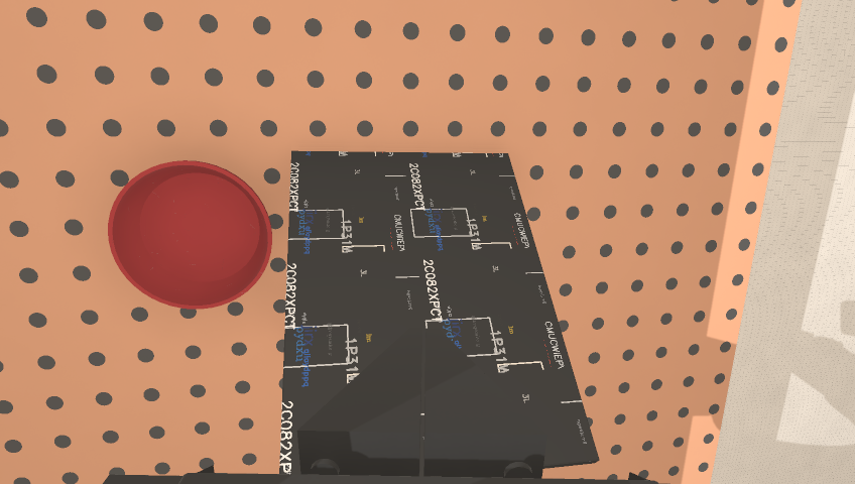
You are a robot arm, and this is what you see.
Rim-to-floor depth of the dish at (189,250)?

About 1.9 cm.

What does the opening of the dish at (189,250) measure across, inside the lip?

About 7.4 cm.

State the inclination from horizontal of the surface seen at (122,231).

About 73°.

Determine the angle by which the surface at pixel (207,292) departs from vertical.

About 22°.

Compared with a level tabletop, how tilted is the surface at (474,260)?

About 51°.

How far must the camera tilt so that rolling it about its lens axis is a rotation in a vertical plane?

About 71°.

